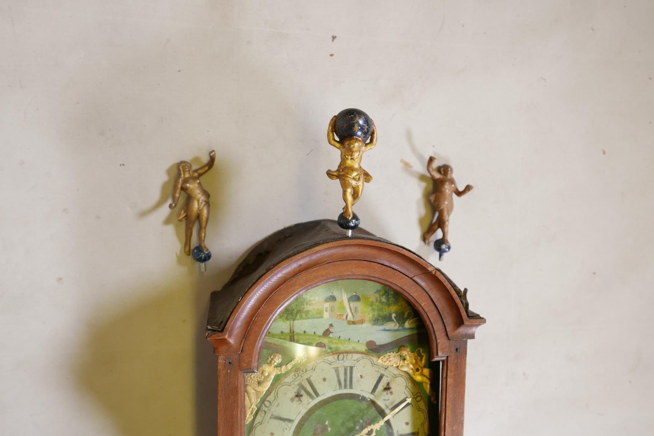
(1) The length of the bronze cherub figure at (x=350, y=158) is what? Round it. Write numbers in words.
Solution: Seventeen centimetres
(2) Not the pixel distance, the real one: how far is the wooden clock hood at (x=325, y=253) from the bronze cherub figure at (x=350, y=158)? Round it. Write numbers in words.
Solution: Fourteen centimetres
